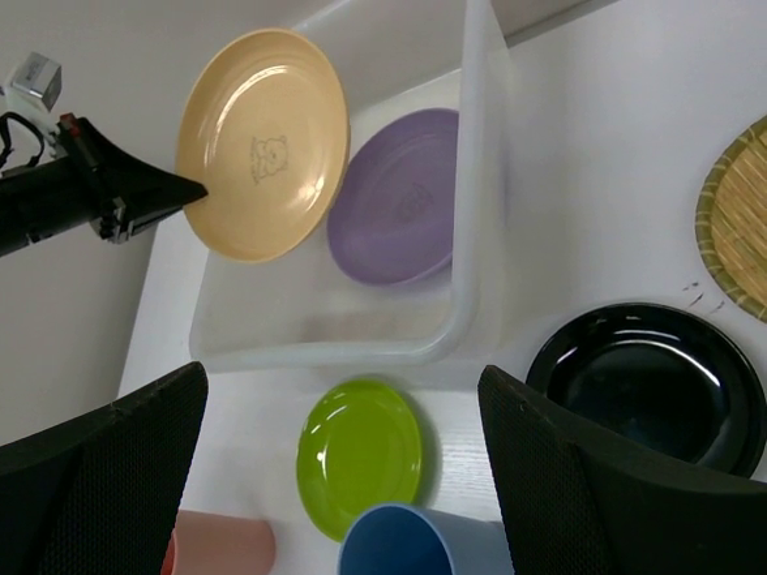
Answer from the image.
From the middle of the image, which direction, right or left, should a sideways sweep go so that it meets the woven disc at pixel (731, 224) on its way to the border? right
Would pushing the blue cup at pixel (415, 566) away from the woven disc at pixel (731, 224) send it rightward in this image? no
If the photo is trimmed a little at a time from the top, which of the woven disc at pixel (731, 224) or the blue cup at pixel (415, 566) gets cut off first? the woven disc
